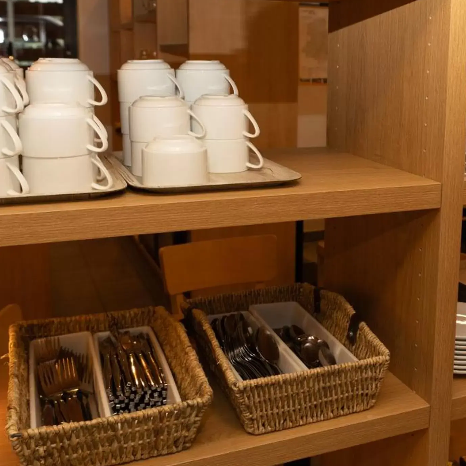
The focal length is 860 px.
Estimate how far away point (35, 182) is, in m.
0.958
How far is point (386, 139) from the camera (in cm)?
122.7
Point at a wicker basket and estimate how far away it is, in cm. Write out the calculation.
Pixel: (299, 385)
Edges: (197, 336), (380, 383)
Apparent size = √((380 − 197)² + (383 − 336)²) = 189 px
Actual size ≈ 24.5 cm
Depth = focal length × actual size ÷ apparent size = 860 × 24.5 ÷ 189 = 111.5 cm
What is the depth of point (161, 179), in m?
1.007
